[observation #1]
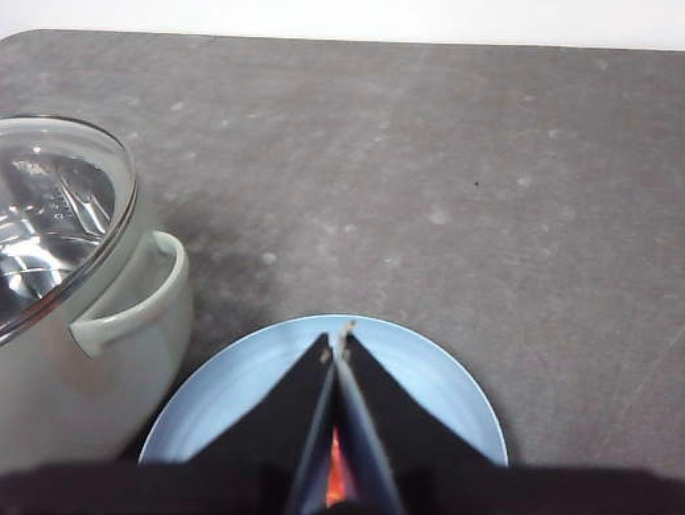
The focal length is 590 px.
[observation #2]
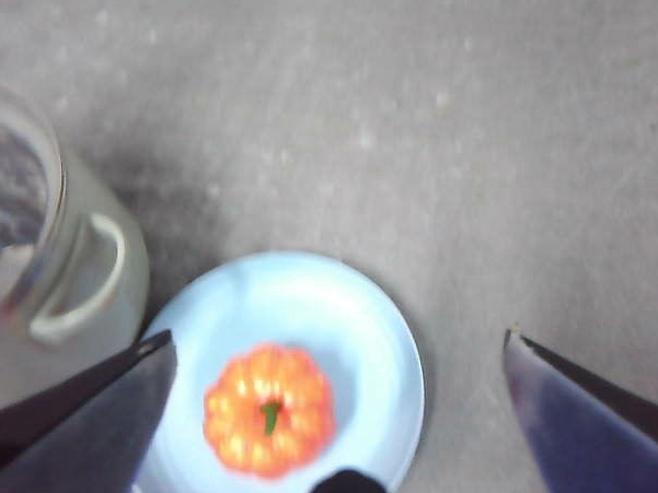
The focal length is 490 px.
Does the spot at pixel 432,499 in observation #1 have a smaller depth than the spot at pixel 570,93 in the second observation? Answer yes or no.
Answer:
Yes
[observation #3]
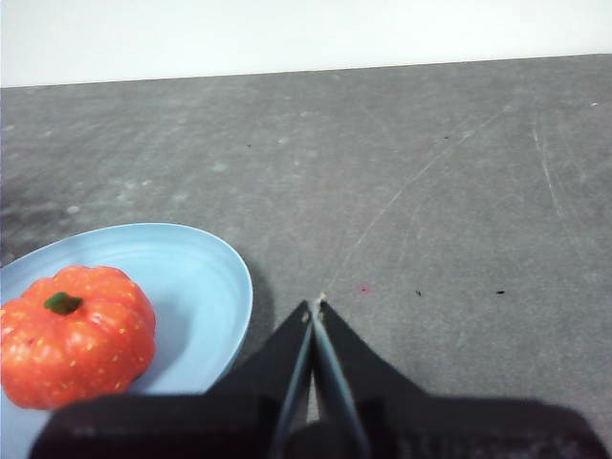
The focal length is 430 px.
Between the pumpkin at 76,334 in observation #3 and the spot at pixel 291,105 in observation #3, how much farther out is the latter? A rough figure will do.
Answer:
About 0.39 m
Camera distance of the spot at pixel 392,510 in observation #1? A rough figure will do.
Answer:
About 0.08 m
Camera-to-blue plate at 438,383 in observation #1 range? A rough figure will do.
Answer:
About 0.37 m
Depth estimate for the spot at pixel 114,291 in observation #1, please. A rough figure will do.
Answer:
About 0.30 m
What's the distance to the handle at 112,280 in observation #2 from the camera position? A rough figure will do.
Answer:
About 0.26 m
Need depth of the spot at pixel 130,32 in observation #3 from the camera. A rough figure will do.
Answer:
About 0.72 m
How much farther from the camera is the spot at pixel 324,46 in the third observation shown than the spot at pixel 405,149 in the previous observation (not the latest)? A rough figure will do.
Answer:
0.27 m
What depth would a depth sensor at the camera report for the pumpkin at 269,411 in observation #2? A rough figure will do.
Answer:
About 0.28 m
